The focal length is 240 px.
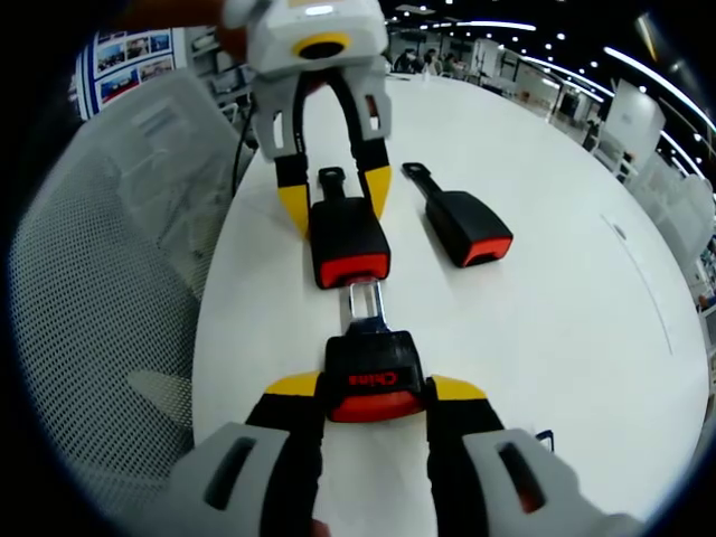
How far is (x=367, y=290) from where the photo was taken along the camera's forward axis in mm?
159

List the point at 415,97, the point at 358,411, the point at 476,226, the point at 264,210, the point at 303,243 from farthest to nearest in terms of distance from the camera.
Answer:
the point at 415,97 > the point at 264,210 > the point at 303,243 > the point at 476,226 > the point at 358,411

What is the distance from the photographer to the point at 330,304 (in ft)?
0.510

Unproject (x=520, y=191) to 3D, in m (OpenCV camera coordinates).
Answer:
(0.207, -0.110, 0.254)

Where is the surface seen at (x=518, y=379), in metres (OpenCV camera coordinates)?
(0.102, 0.071, 0.123)

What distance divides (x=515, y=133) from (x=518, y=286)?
524mm

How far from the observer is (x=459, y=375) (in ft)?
0.419

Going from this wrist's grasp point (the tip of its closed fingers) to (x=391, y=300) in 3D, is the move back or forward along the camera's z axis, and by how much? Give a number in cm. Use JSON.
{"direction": "forward", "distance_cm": 3.3}

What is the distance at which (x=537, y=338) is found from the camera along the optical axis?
139 millimetres

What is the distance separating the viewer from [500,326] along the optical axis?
14.7 cm

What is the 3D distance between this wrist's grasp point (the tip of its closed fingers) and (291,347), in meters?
0.054

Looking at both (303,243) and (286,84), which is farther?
(303,243)

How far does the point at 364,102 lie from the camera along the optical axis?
13.3cm

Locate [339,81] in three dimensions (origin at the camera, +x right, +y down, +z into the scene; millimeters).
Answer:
(-18, -133, 122)

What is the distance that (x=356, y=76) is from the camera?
119 millimetres

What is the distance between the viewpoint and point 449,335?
0.144 meters

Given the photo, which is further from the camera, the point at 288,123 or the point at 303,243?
the point at 303,243

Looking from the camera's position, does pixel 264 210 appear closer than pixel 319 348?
No

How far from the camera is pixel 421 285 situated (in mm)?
165

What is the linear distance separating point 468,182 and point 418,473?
28.7 cm

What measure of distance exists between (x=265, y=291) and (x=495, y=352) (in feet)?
0.542

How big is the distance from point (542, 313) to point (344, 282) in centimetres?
15.9

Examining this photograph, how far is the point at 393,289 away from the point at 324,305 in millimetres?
48

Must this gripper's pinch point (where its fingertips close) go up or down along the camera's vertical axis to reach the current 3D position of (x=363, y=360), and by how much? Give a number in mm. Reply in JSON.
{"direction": "up", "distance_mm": 19}

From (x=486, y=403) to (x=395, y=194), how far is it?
204 mm

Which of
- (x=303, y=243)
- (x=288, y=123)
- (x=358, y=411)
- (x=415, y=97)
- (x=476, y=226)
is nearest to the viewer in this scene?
(x=358, y=411)

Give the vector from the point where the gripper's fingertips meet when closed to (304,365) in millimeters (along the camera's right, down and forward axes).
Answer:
(-40, -7, 5)
